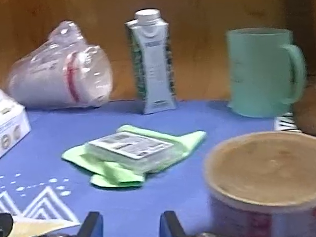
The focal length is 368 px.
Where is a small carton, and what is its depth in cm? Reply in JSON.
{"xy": [153, 60], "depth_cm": 45.3}
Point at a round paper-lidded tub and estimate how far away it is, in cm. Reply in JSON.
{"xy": [274, 187], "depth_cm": 18.0}
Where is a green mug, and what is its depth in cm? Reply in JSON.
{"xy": [264, 73], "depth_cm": 39.2}
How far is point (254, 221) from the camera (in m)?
0.174
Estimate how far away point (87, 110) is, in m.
0.512
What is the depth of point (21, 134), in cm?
43.6
